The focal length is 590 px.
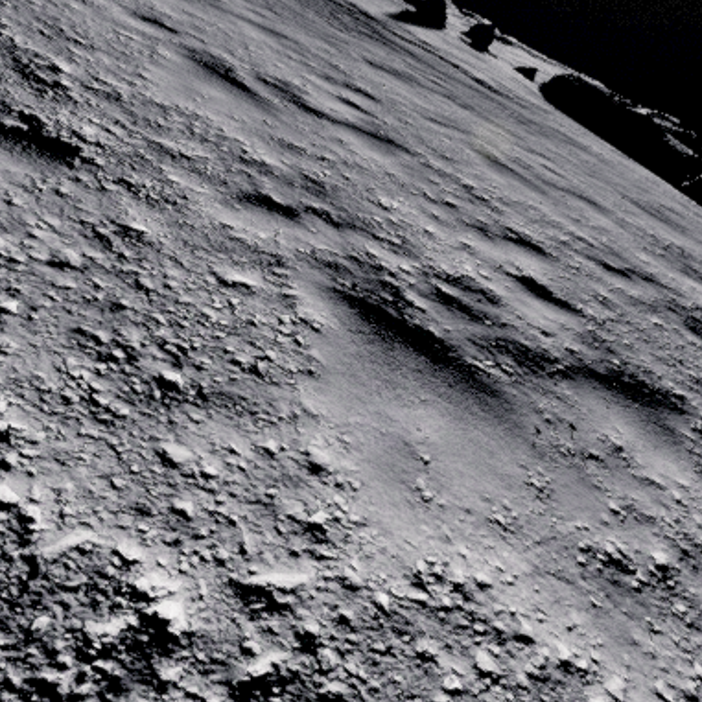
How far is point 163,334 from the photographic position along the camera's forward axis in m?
2.55

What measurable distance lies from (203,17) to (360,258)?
605 centimetres

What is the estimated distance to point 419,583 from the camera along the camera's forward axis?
6.81 feet

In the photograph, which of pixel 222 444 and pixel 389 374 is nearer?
pixel 222 444

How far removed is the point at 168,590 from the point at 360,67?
9.91 metres

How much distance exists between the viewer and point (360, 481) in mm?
2331

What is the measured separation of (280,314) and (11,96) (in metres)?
2.26

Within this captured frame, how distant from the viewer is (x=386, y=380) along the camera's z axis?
2.90 m

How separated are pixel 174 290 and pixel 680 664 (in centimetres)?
255

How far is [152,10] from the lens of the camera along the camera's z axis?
22.9ft

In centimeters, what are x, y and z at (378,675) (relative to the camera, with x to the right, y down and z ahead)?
(10, 88, 179)

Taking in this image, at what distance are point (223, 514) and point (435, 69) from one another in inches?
576

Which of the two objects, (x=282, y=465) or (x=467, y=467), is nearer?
(x=282, y=465)

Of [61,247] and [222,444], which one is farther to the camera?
[61,247]

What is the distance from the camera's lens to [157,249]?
3.02 meters

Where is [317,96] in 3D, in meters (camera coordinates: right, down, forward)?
(-0.40, -3.12, 6.97)

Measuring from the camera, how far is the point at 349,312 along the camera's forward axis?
3.27m

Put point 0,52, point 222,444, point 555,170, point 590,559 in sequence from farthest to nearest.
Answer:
point 555,170
point 0,52
point 590,559
point 222,444

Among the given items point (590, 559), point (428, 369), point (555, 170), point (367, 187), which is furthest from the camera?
point (555, 170)

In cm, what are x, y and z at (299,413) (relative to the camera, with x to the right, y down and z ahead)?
(-19, 23, 249)

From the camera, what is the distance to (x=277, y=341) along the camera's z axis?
281 centimetres

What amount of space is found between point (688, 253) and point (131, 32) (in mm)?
8311

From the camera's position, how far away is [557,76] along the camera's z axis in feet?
85.1
